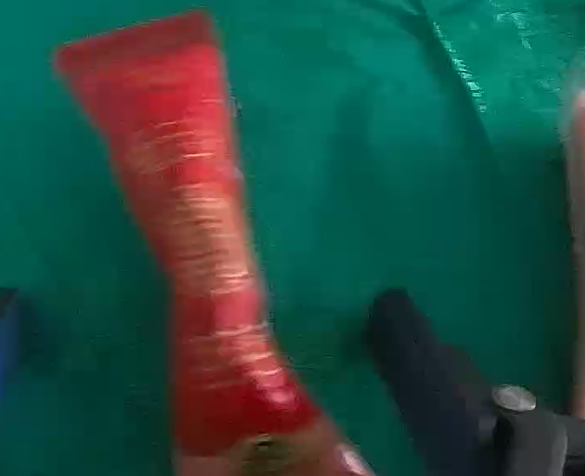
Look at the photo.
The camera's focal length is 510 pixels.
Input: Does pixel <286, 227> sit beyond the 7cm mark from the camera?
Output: Yes
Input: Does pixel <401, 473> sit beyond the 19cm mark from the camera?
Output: No
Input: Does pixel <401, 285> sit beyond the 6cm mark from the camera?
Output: Yes
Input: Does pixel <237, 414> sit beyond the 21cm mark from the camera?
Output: No
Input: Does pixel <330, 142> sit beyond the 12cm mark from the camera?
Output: Yes
